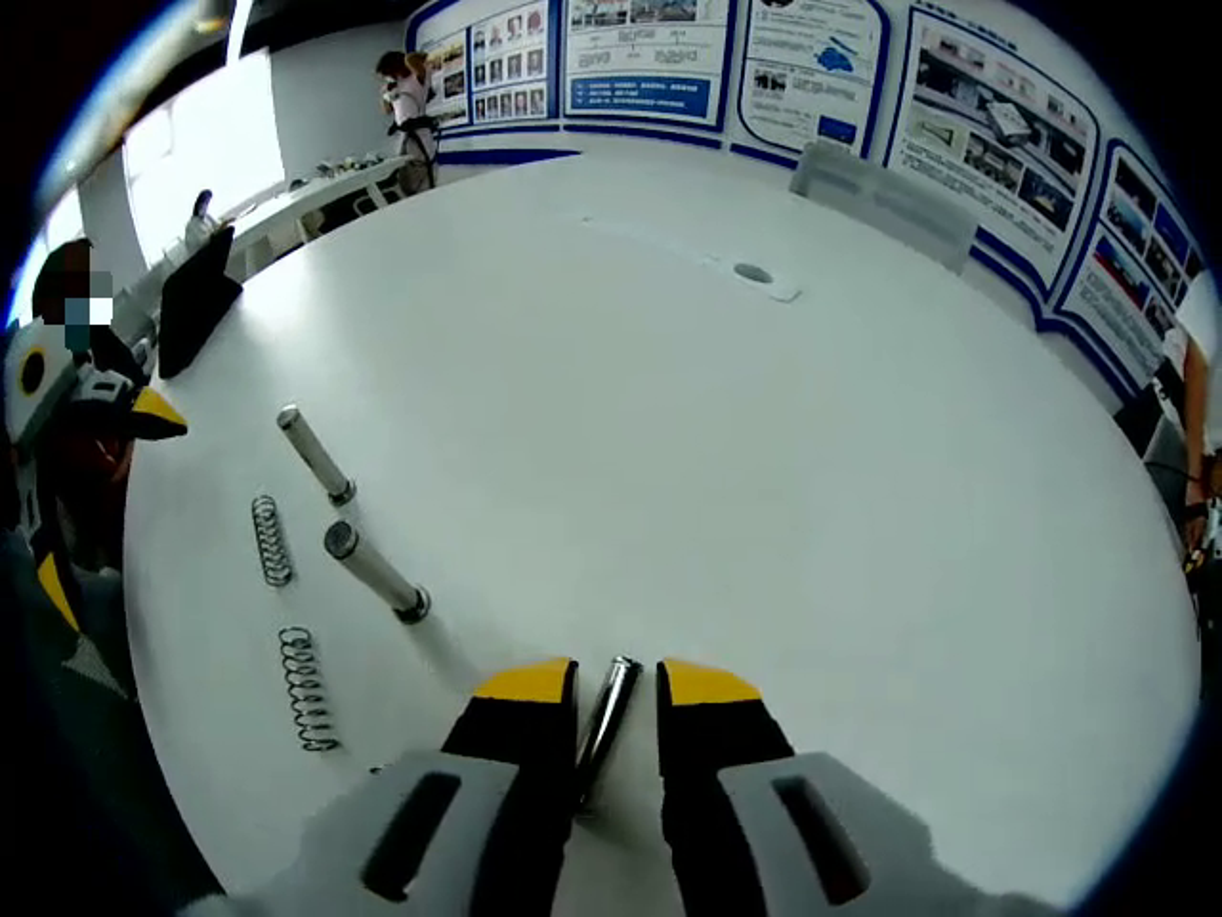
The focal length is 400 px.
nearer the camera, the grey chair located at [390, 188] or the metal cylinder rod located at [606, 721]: The metal cylinder rod.
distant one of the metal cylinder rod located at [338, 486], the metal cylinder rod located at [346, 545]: The metal cylinder rod located at [338, 486].
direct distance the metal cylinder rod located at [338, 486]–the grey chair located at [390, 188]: 2258 mm.
